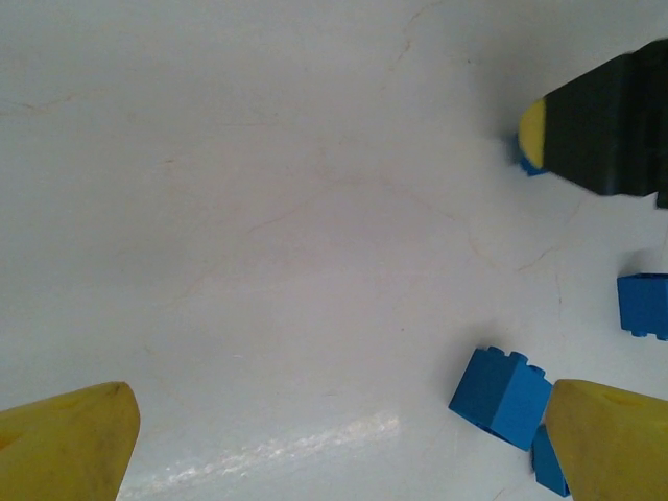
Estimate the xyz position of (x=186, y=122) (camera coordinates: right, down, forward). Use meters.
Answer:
(-0.064, -0.055, 0.176)

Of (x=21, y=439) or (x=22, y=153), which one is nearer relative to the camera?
(x=21, y=439)

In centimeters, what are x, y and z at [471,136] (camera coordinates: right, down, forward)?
(8.1, -6.8, 24.3)

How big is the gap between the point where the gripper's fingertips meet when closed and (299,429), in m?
0.113

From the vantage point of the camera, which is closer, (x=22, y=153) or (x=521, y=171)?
(x=22, y=153)

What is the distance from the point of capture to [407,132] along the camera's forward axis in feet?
0.736

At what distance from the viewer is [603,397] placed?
0.260ft

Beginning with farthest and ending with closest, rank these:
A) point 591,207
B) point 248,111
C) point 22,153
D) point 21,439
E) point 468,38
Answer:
point 591,207, point 468,38, point 248,111, point 22,153, point 21,439

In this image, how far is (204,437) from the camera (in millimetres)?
175

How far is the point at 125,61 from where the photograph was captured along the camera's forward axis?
167mm

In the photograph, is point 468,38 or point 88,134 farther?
point 468,38

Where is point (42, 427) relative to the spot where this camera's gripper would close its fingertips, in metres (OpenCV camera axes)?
(-0.052, -0.004, -0.023)

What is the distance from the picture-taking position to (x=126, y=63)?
0.167m

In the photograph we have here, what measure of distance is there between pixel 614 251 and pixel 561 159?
147 mm

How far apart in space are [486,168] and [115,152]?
0.199 meters

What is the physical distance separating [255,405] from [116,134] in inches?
5.11

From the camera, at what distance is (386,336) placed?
8.46 inches

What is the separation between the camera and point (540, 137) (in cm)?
20.4

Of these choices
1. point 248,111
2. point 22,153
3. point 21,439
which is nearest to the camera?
point 21,439

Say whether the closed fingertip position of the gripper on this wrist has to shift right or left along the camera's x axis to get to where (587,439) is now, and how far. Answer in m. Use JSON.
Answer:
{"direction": "right", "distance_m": 0.048}

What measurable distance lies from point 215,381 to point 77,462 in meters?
0.106

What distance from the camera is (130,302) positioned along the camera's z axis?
0.542 ft

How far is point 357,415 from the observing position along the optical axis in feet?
0.677

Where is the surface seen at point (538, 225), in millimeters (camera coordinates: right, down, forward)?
(132, -15, 265)

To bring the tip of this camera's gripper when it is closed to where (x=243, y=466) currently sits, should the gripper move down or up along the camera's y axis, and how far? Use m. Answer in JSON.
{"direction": "down", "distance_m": 0.062}

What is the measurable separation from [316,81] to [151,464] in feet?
0.614

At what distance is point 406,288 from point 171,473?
0.139 m
